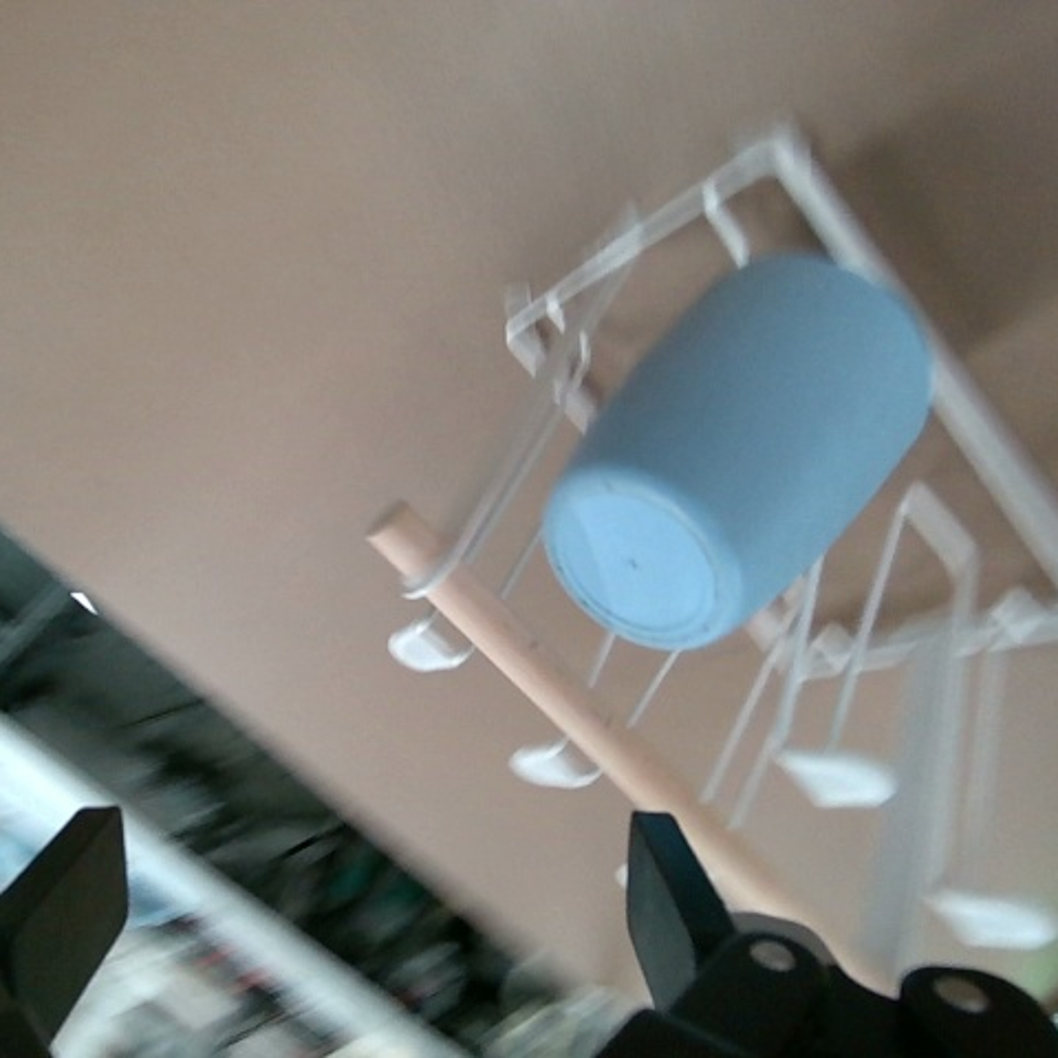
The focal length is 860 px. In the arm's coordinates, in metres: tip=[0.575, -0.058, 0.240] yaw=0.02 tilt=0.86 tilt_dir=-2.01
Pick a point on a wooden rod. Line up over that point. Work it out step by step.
Wooden rod: at (541, 677)
Where the gripper would land: (706, 262)
Gap right in the picture ≈ 0.008 m (measured in the arm's xy plane; from this camera angle, the point appears left of the landing spot)
Gap up in the picture ≈ -0.028 m
Picture right, in the arm's axes = (cos(yaw), sin(yaw)) = (cos(0.02), sin(0.02)) = (1.000, 0.020)
Picture up, in the arm's axes = (-sin(yaw), cos(yaw)) = (-0.020, 1.000)
Move = gap right * picture right + gap up * picture up = 0.008 * (1.000, 0.020) + (-0.028) * (-0.020, 1.000) = (0.009, -0.028) m
New position = tip + move = (0.575, -0.058) + (0.009, -0.028) = (0.584, -0.086) m
Length of the move = sqrt(0.009^2 + (-0.028)^2) = 0.029 m
Lined up before moving (within 0.02 m)? 0.029 >= 0.02, so no
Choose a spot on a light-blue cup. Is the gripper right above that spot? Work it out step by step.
Light-blue cup: at (735, 450)
Where the gripper would land: (706, 262)
Gap right in the picture ≈ 0.035 m
Gap up in the picture ≈ 0.040 m (measured in the arm's xy plane; from this camera angle, the point appears below the landing spot)
Picture right, in the arm's axes = (cos(yaw), sin(yaw)) = (cos(0.02), sin(0.02)) = (1.000, 0.020)
Picture up, in the arm's axes = (-sin(yaw), cos(yaw)) = (-0.020, 1.000)
Move = gap right * picture right + gap up * picture up = 0.035 * (1.000, 0.020) + 0.040 * (-0.020, 1.000) = (0.034, 0.041) m
New position = tip + move = (0.575, -0.058) + (0.034, 0.041) = (0.609, -0.017) m
Length of the move = sqrt(0.034^2 + 0.041^2) = 0.053 m
Lined up (within 0.02 m)? 0.053 >= 0.02, so no
